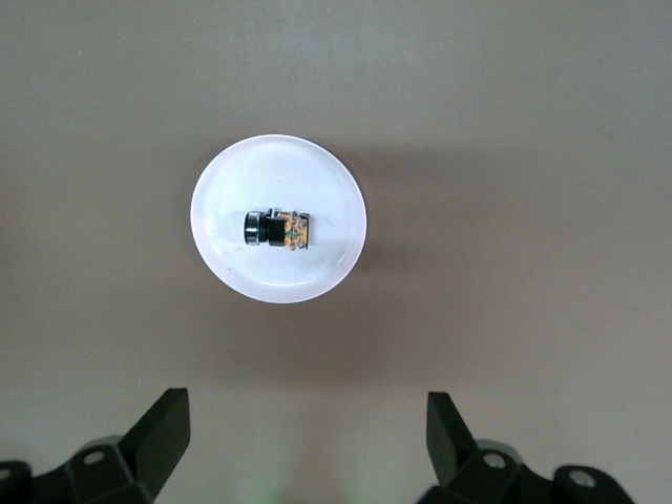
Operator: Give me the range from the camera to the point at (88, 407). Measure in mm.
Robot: 536 mm
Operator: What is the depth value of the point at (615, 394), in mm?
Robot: 524 mm
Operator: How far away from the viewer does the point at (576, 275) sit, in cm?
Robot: 46.8 cm
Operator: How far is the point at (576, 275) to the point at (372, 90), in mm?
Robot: 314 mm
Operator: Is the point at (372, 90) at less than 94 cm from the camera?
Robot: Yes
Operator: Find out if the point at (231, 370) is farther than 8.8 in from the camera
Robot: Yes
